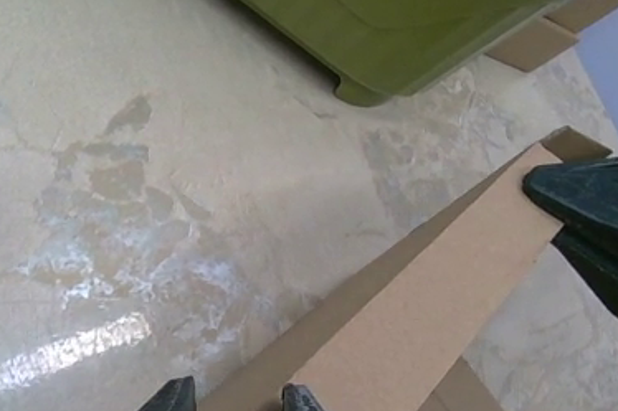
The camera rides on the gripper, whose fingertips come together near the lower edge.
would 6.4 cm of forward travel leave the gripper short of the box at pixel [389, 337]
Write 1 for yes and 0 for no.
0
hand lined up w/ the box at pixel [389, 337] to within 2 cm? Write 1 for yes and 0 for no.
0
